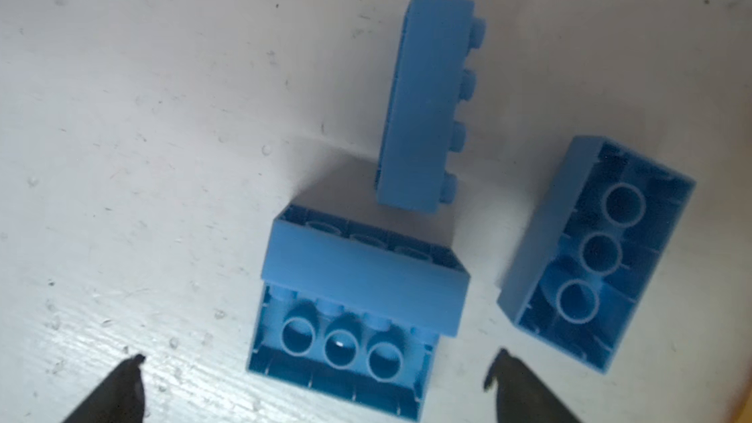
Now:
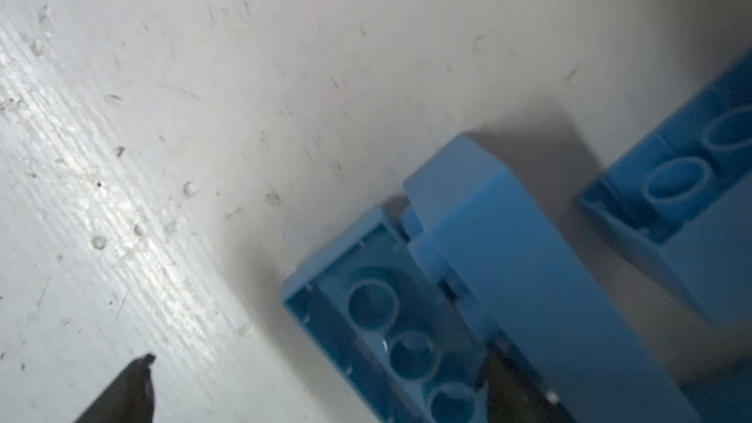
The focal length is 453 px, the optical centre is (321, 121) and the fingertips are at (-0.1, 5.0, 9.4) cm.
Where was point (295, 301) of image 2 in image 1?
[254, 363]
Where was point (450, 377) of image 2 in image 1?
[375, 342]
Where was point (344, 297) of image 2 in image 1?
[281, 340]
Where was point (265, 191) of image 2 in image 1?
[213, 313]
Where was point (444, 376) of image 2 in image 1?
[371, 344]
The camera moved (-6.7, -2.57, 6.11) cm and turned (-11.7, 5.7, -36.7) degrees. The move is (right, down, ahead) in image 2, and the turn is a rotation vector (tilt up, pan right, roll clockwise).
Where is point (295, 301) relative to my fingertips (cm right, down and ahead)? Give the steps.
Match in image 1: (254, 363)
Lens distortion: small
Without the rotation = (254, 363) rotated by (11.7, -5.7, 36.7) degrees = (116, 170)
Shift in x = 116 − 295 = -179 px
Pixels from centre = 116 − 321 = -205 px
Depth = (focal length × move right − pixels from centre × move ahead) / shift = (453 × (-6.7) − (-205) × 6.11) / (-179) = (-3035.1 − (-1252.55)) / (-179) = -1782.55 / (-179) = 10.0 cm
Right of the camera ≈ -0.6 cm
Down from the camera ≈ 3.7 cm
From the fingertips = (right, down, depth) − fingertips = (-0.6, 3.7, 10.0) − (-0.1, 5.0, 9.4) = (-0.5, -1.3, 0.6) cm
If I closed now, would that point be between the fingertips? maybe
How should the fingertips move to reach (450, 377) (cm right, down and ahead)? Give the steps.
Match in image 1: (375, 342)
Lens distortion: small
Without the rotation = (375, 342) rotated by (11.7, -5.7, 36.7) degrees = (225, 219)
Shift in x = 225 − 450 = -225 px
Pixels from centre = 225 − 321 = -96 px
Depth = (focal length × move right − pixels from centre × move ahead) / shift = (453 × (-6.7) − (-96) × 6.11) / (-225) = (-3035.1 − (-586.56)) / (-225) = -2448.54 / (-225) = 10.9 cm
Right of the camera ≈ 3.1 cm
Down from the camera ≈ 5.8 cm
From the fingertips = (right, down, depth) − fingertips = (3.1, 5.8, 10.9) − (-0.1, 5.0, 9.4) = (3.2, 0.8, 1.5) cm
If I closed now, would that point be between the fingertips? maybe
